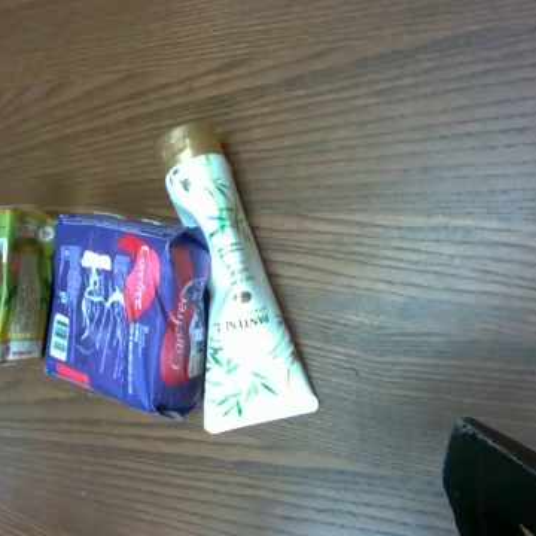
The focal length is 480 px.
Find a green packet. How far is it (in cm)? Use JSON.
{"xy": [6, 340], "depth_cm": 39.7}
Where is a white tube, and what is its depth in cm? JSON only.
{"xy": [258, 381], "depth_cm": 31.3}
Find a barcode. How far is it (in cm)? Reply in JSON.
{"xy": [61, 325], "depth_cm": 35.6}
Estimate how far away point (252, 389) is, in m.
0.31
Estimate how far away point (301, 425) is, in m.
0.33
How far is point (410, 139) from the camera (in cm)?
31.5
